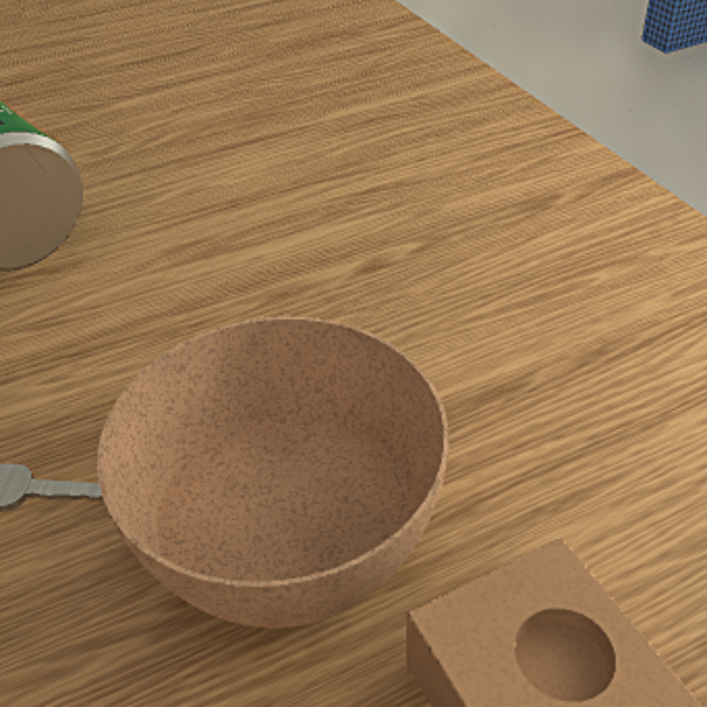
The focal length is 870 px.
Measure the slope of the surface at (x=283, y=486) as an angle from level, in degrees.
~0 deg

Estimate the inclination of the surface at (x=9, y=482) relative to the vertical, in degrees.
~90 deg

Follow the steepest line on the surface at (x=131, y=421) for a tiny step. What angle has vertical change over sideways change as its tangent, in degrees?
~82 deg

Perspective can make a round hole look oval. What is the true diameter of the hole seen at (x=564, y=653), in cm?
~2.9 cm

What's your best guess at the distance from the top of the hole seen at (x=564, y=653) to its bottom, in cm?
~0.9 cm

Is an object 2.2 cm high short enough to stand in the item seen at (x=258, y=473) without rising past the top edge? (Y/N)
Y

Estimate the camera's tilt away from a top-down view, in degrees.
~46 deg

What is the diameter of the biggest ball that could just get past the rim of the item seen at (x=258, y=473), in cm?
~11.7 cm

